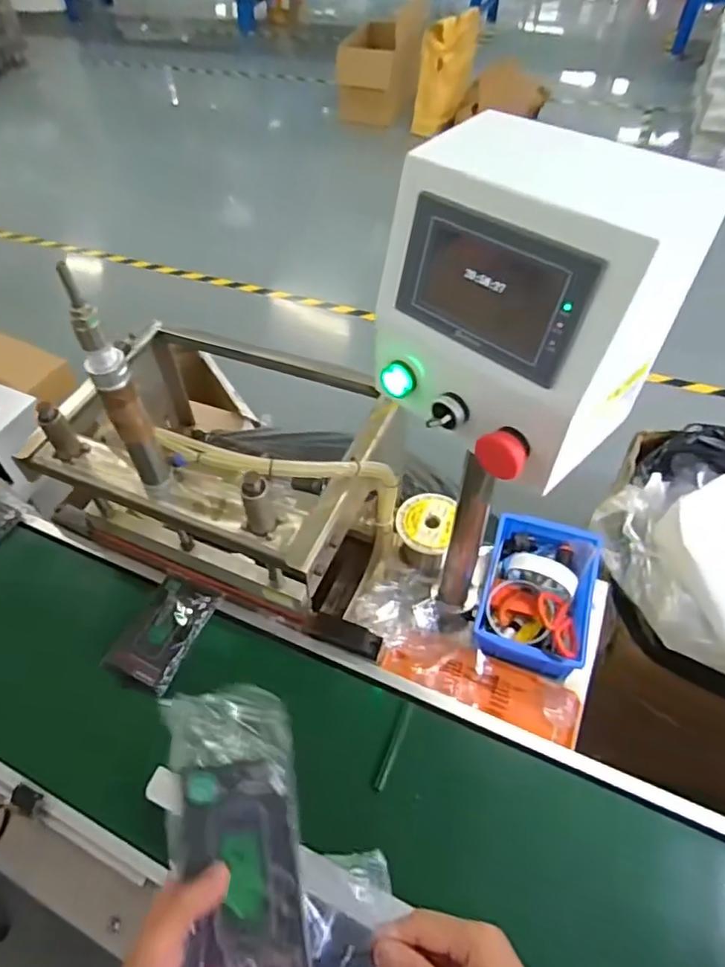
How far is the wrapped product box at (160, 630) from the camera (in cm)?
75.9
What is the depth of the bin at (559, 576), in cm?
79.8
